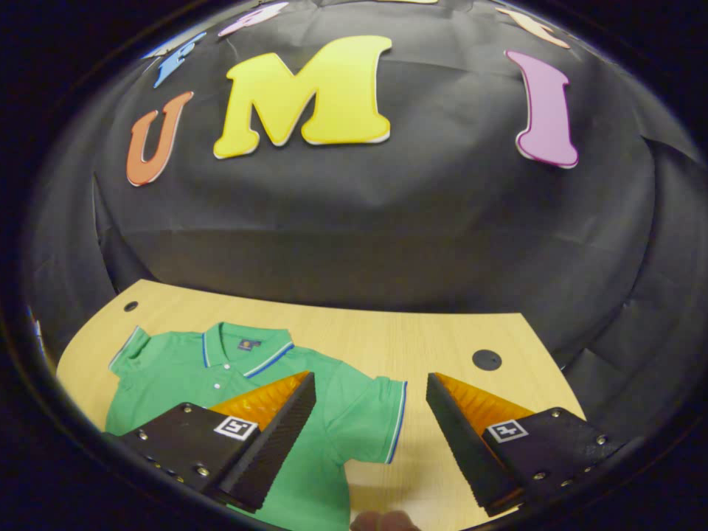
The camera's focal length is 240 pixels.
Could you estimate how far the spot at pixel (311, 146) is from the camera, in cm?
Around 33 centimeters.
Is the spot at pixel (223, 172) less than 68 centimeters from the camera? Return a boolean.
True
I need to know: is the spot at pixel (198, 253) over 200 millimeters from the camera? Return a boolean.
True
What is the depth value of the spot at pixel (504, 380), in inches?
Around 10 inches.
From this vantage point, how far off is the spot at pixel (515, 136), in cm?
27 centimeters, roughly.
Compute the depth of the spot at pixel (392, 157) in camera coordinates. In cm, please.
About 32 centimeters.
